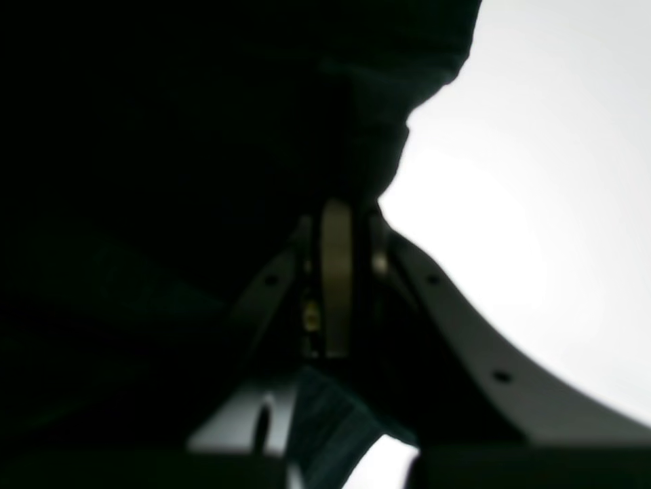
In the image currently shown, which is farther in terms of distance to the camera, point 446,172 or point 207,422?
point 446,172

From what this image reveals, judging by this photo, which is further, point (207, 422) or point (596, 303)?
point (596, 303)

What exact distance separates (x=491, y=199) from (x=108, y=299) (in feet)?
0.614

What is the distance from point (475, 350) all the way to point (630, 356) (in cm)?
24.6

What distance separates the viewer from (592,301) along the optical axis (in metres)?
0.215

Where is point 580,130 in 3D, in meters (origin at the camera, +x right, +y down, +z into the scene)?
(0.146, -0.066, 0.202)

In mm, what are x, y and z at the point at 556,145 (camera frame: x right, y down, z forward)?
(131, -57, 201)

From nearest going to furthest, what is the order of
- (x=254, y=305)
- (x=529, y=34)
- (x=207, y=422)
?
(x=207, y=422) < (x=254, y=305) < (x=529, y=34)

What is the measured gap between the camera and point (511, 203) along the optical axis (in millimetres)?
202

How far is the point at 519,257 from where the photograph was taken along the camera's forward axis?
0.206 m

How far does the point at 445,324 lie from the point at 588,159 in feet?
0.660

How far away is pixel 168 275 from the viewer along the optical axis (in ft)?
0.474

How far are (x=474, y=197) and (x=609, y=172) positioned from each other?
0.288 feet

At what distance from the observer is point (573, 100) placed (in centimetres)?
20.0

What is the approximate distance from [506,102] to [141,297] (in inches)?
7.91

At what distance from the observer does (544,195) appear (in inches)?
8.00

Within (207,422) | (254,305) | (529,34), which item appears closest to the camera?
(207,422)

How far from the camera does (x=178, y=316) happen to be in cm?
14.3

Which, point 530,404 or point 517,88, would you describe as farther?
point 517,88

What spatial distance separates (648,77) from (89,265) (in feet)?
0.998

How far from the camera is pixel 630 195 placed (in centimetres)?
21.0

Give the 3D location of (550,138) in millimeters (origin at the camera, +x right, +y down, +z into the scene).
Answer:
(127, -60, 201)

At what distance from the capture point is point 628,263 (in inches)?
8.47
